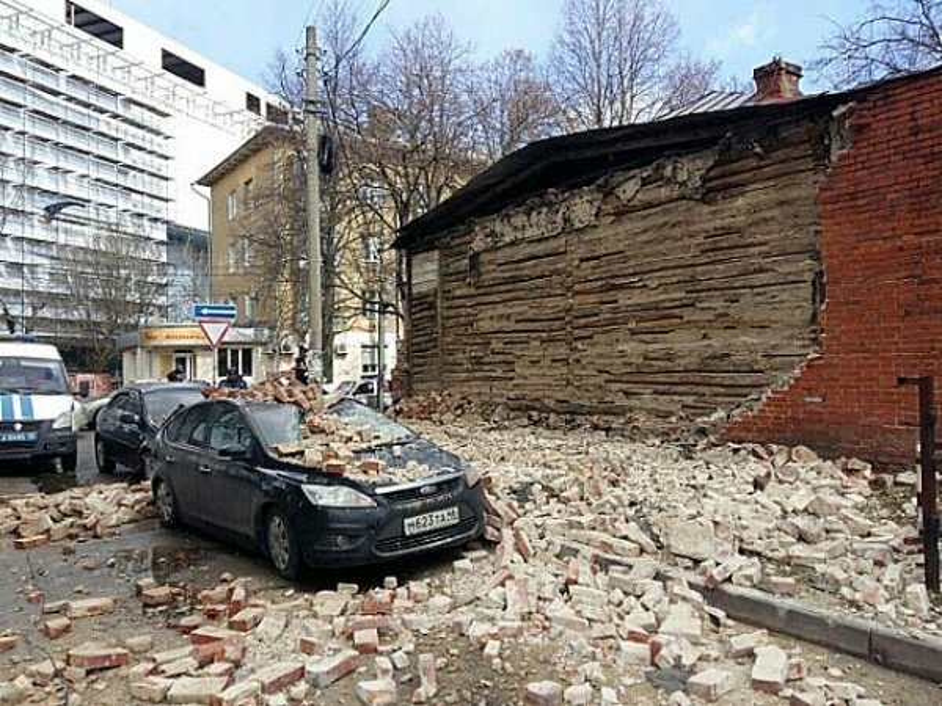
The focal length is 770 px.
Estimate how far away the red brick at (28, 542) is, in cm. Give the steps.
Edge pixels: (13, 545), (48, 539)
Actual span ≈ 35.1 cm
Apparent span = sqrt((48 - 13)^2 + (545 - 539)^2) = 36 px
Depth = focal length * actual span / apparent span = 770 * 35.1 / 36 = 750.8 cm
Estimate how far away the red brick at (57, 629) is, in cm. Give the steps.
Edge pixels: (42, 628), (70, 628)
Actual span ≈ 18.6 cm
Apparent span = 70 - 42 = 28 px
Depth = focal length * actual span / apparent span = 770 * 18.6 / 28 = 511.5 cm
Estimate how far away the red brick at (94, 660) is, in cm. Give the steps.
Edge pixels: (67, 661), (130, 657)
Actual span ≈ 36.6 cm
Apparent span = sqrt((130 - 67)^2 + (661 - 657)^2) = 63 px
Depth = focal length * actual span / apparent span = 770 * 36.6 / 63 = 447.3 cm
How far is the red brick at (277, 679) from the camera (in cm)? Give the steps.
Edge pixels: (259, 683), (304, 665)
Actual span ≈ 25.7 cm
Apparent span = sqrt((304 - 259)^2 + (683 - 665)^2) = 48 px
Depth = focal length * actual span / apparent span = 770 * 25.7 / 48 = 412.3 cm
